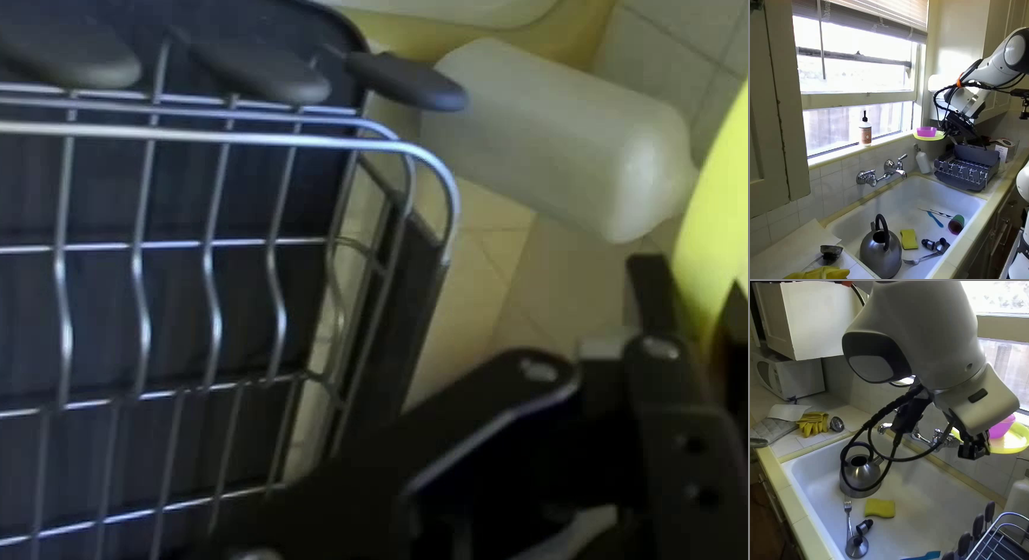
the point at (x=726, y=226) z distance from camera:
132 mm
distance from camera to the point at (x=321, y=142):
318 mm
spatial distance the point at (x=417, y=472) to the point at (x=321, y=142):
231 mm
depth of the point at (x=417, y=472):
100 mm
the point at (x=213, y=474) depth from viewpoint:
509 mm
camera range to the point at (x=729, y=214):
131 mm
